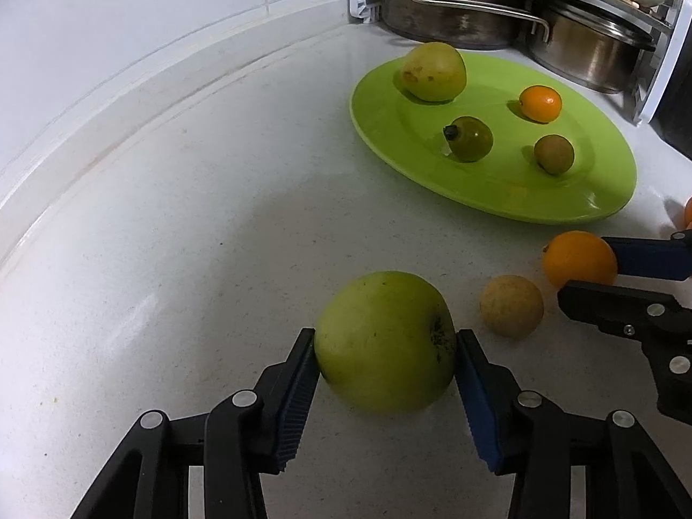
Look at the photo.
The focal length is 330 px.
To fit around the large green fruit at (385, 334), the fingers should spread 4.5 cm.
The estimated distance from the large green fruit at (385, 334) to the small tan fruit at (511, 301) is 6.1 cm.
